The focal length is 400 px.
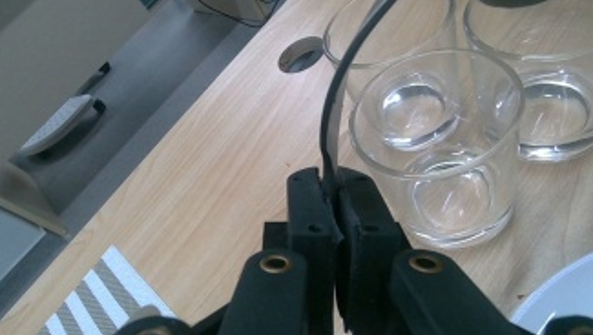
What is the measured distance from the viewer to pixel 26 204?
1.34 meters

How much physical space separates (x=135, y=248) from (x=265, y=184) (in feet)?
0.41

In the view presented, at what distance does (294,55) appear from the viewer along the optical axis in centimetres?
38.9

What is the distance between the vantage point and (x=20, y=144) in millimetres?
1223

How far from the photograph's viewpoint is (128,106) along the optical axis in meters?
1.72

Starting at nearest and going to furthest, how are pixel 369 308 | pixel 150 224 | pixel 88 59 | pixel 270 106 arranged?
pixel 369 308
pixel 150 224
pixel 270 106
pixel 88 59

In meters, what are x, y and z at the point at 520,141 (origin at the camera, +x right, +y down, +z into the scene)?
(0.129, -0.015, 0.230)

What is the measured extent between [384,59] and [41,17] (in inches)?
48.88

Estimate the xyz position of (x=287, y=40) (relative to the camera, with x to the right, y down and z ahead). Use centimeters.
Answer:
(-1.0, -13.0, 41.0)

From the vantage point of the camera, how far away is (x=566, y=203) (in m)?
0.21

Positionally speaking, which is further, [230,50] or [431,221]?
[230,50]

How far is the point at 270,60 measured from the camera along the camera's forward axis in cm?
40.0

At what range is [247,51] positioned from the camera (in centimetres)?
43.0

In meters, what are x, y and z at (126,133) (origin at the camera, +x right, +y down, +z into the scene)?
(-0.698, -0.138, 1.610)

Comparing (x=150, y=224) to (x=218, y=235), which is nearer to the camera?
(x=218, y=235)

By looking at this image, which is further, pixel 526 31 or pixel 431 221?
pixel 526 31

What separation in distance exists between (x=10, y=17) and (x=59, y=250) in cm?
76.8

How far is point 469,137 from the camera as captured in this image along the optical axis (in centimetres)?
24.9

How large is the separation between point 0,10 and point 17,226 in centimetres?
66.8

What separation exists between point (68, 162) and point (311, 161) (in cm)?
169.3

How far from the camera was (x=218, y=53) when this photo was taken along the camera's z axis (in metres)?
1.67

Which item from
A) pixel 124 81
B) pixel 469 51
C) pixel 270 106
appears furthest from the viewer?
pixel 124 81

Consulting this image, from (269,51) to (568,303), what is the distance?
0.33 m
